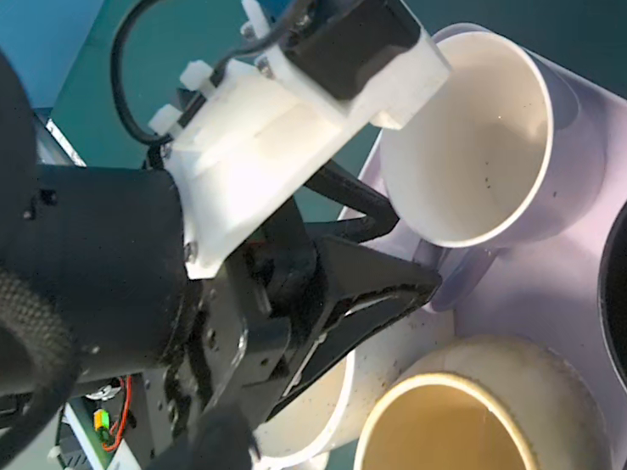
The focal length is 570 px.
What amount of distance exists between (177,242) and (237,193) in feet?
0.066

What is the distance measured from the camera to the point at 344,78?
0.550ft

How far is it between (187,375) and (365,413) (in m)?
0.094

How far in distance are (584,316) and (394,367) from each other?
0.320 feet

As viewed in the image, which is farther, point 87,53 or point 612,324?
point 87,53

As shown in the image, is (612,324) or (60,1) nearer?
(612,324)

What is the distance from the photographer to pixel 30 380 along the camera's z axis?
0.189 meters

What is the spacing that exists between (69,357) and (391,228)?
0.385 feet

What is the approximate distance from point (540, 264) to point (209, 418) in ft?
0.766

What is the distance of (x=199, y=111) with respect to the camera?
18.8cm

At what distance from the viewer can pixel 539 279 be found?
0.296 metres

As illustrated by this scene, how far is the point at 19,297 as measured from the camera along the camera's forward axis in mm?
171

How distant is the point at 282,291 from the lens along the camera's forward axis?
0.196 m

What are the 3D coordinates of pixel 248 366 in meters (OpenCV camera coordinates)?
(-0.015, 0.033, 0.190)

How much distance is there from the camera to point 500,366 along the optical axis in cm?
23.4

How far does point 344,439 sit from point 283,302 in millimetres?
100

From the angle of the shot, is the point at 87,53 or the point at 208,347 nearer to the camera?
the point at 208,347

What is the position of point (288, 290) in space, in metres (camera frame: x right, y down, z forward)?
(-0.005, 0.015, 0.197)

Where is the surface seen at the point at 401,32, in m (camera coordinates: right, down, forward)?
(0.024, -0.053, 0.159)

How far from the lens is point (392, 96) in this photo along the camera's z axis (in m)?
0.173

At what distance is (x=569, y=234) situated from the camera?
11.19 inches
